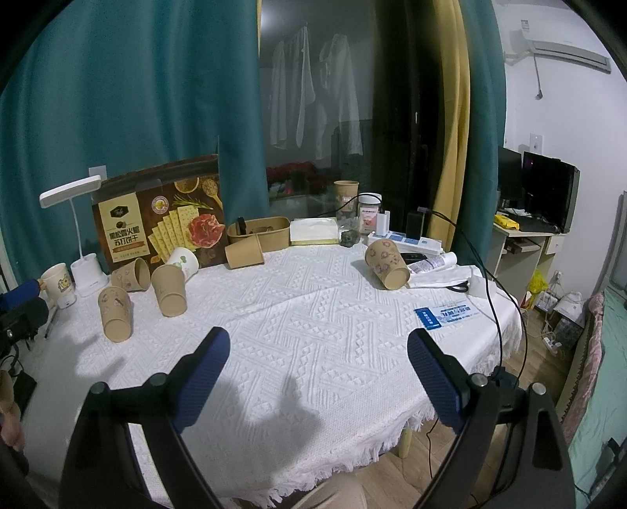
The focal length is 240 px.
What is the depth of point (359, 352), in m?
0.314
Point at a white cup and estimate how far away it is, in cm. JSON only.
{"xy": [181, 257], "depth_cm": 46.0}
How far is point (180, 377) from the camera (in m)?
0.069
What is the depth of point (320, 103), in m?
1.112
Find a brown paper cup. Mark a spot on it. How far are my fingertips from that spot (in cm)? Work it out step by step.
Where the fingertips would meet: pixel (318, 328), depth ≈ 12.9 cm
Brown paper cup: pixel (384, 259), depth ≈ 43.5 cm
Forward = object depth - fingertip depth = 43.5 - 12.9 = 30.6 cm
Right of the fingertips ≈ 12.4 cm
Down from the fingertips ≈ -4.3 cm
Straight-line distance = √(forward² + right² + down²) = √(30.6² + 12.4² + (-4.3)²) = 33.3 cm
